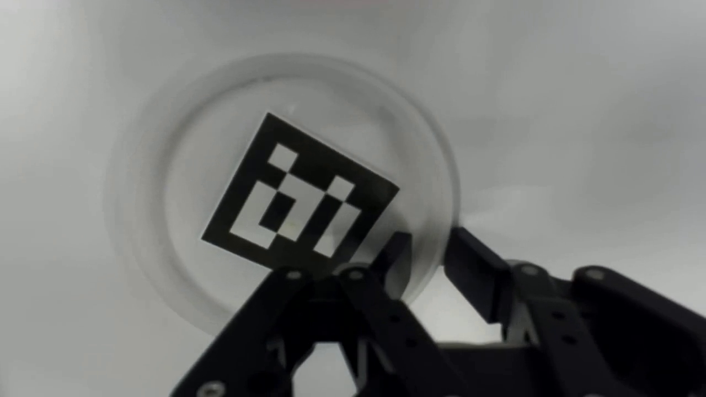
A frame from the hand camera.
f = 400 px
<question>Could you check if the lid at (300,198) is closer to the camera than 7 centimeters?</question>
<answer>no</answer>
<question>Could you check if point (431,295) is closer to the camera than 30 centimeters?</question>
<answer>yes</answer>
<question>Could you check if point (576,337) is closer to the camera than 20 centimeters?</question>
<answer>yes</answer>
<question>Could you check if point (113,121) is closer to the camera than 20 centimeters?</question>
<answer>yes</answer>
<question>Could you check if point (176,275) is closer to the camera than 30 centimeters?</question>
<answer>yes</answer>
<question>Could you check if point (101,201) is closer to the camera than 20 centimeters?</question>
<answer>yes</answer>
